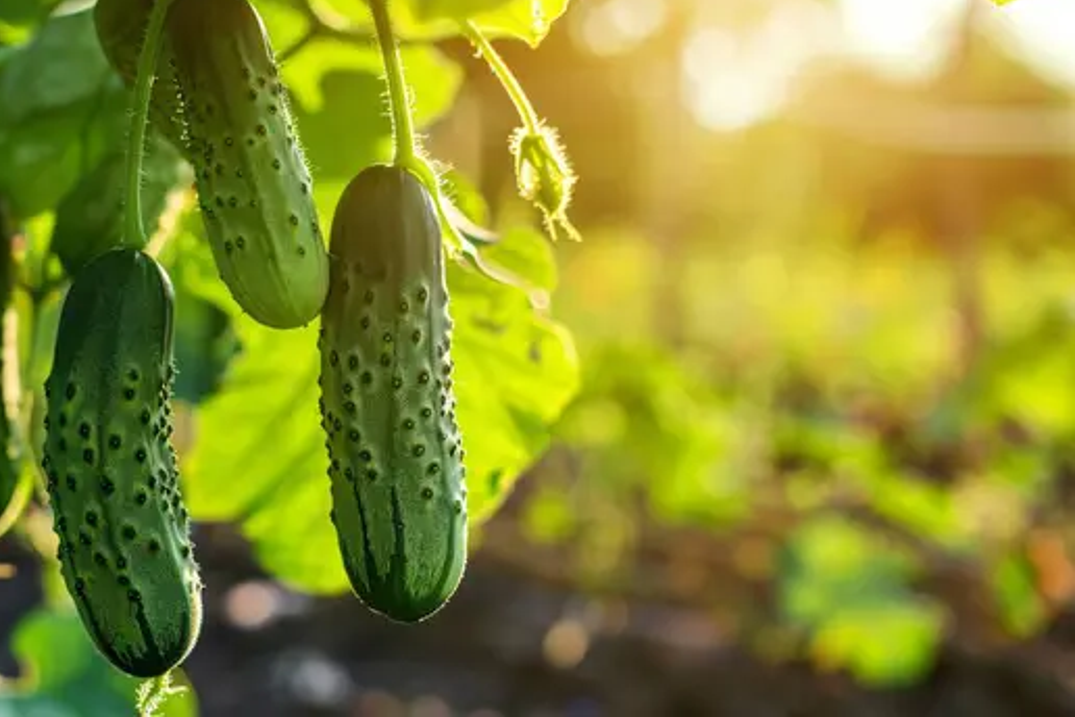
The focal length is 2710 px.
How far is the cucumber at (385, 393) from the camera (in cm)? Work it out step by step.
Edges: (367, 166), (408, 623)
Physical size ≈ 11.4 cm
Size in the image = √((408 − 367)² + (623 − 166)²) = 459 px
Distance = focal length × physical size ÷ size in the image = 2710 × 11.4 ÷ 459 = 67.3 cm
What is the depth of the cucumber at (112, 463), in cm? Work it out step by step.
Edges: (98, 255), (139, 679)
Physical size ≈ 10.4 cm
Size in the image = √((139 − 98)² + (679 − 255)²) = 426 px
Distance = focal length × physical size ÷ size in the image = 2710 × 10.4 ÷ 426 = 66.2 cm
